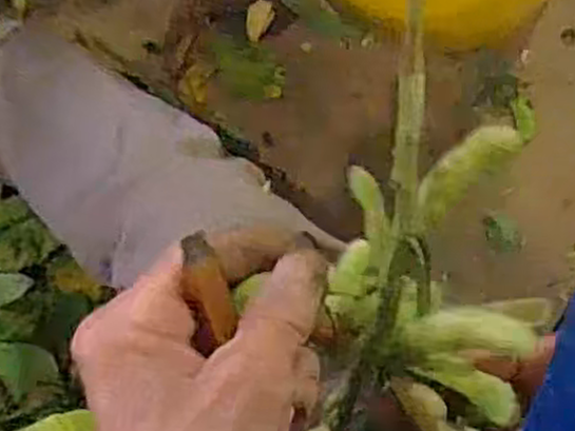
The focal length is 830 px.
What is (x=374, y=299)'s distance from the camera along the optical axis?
301mm

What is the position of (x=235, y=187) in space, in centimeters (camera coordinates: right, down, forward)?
(-2.5, -1.5, 45.4)

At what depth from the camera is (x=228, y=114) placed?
69.0 centimetres

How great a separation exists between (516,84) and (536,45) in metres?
0.049

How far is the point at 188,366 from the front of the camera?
265 mm

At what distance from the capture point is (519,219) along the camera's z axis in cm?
65.7

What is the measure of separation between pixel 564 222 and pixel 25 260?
40.2 cm

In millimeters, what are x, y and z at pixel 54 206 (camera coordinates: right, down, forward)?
(-135, -4, 525)

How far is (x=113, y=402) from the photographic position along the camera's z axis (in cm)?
25.4

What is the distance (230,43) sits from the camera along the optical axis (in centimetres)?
69.3

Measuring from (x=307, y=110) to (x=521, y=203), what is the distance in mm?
188

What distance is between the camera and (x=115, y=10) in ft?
2.329

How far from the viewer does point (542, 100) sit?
654mm

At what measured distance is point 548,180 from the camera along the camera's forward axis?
651 mm

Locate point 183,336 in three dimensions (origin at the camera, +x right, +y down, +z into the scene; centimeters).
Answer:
(-3.2, 3.9, 27.1)
